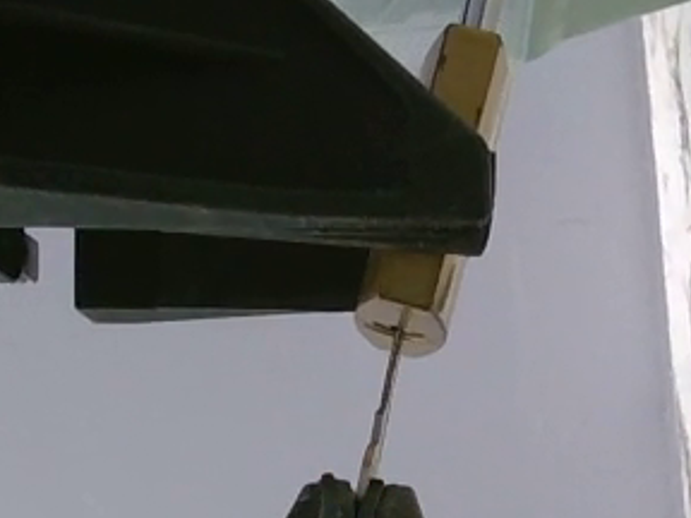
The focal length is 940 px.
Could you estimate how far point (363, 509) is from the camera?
12.3cm

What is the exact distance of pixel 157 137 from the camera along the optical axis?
132mm

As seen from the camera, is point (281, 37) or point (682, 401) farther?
point (682, 401)

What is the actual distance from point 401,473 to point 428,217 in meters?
0.645

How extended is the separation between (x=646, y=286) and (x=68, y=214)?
641 mm

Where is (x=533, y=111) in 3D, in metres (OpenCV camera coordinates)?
(0.136, -0.104, 0.686)

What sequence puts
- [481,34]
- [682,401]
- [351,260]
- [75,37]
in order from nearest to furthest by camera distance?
[75,37], [481,34], [351,260], [682,401]

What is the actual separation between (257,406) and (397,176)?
621mm

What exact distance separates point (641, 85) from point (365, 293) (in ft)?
1.909

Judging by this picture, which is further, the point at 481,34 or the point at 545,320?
the point at 545,320

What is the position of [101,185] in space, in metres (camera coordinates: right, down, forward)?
(-0.030, -0.009, 0.123)

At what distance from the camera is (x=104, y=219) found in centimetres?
13.0

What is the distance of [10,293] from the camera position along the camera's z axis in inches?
27.96

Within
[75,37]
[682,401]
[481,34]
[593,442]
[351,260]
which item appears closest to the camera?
[75,37]

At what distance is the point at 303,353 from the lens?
2.386 ft

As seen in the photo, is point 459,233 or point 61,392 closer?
point 459,233

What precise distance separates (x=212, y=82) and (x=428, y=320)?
0.158 ft

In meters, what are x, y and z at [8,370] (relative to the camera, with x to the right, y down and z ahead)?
(-0.256, 0.086, 0.726)

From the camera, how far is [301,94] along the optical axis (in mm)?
135

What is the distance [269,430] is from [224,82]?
24.77 inches

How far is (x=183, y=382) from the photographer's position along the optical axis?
2.401 ft

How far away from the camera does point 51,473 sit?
0.746 metres

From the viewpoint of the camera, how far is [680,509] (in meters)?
0.749
